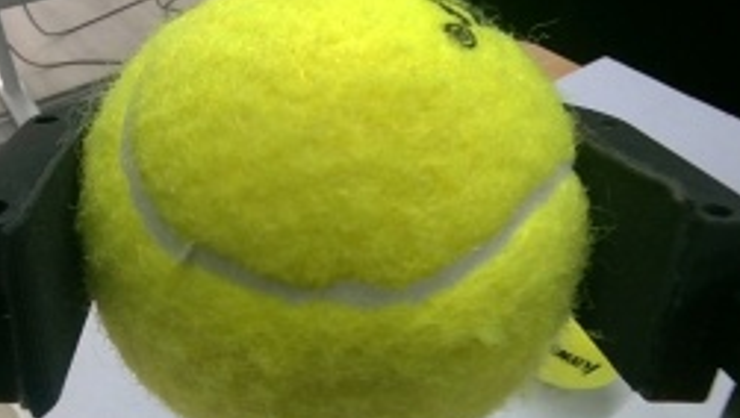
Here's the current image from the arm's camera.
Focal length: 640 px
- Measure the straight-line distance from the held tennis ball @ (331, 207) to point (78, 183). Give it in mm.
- 42 mm
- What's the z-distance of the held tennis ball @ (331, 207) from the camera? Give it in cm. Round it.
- 7 cm
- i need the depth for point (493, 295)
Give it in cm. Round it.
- 8 cm
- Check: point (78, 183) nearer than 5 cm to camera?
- no
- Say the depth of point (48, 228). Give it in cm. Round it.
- 8 cm
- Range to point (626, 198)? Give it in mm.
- 93 mm
